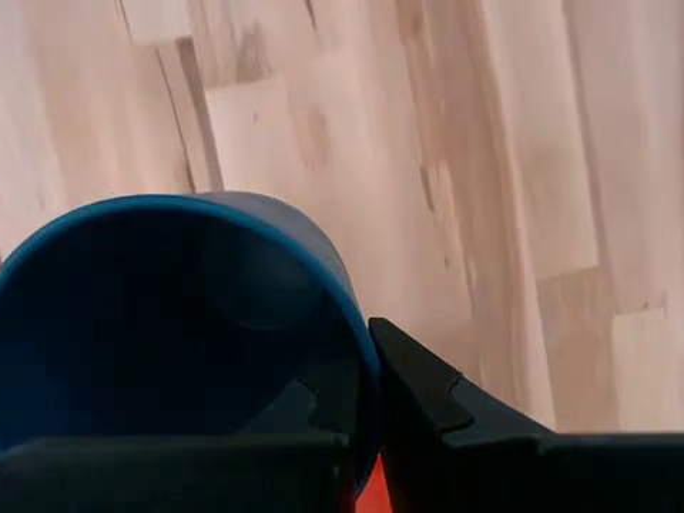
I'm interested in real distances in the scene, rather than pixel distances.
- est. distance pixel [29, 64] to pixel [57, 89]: 20 mm
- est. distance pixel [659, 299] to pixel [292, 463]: 345 mm
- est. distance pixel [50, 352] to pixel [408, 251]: 212 mm
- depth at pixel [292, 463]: 34 mm
